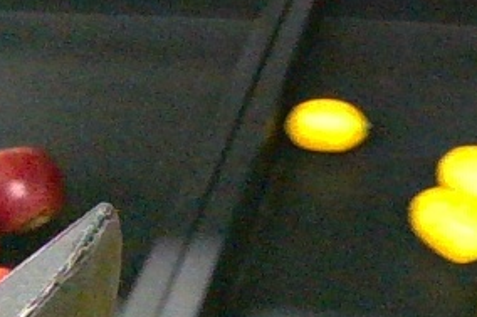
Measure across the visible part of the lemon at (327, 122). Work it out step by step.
Real span ≈ 6.2 cm
Edges: (327, 98), (327, 153)
Span in pixels = 153 − 98 = 55 px
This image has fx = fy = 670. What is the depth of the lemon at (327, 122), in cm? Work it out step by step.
Distance from the camera = focal length × real span ÷ span in pixels = 670 × 6.2 ÷ 55 = 75.5 cm
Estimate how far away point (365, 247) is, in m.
0.613
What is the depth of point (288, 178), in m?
0.688
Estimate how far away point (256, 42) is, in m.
0.786
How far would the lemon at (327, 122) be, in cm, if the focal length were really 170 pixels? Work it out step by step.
Distance from the camera = focal length × real span ÷ span in pixels = 170 × 6.2 ÷ 55 = 19.2 cm
